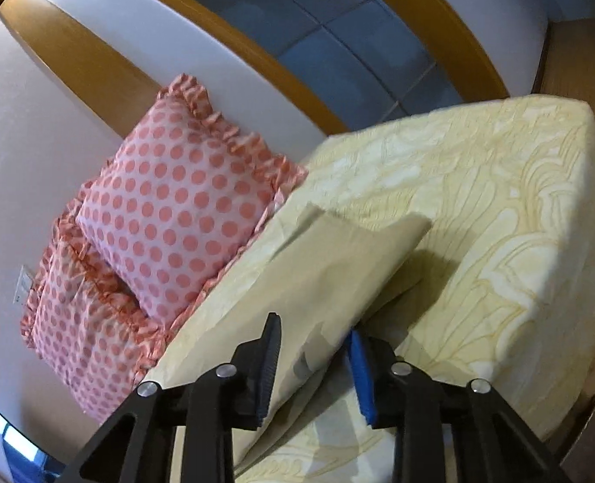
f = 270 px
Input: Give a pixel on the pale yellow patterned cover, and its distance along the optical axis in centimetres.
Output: (508, 230), 9 centimetres
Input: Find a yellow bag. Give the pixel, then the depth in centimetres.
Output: The camera can't see the yellow bag from here.
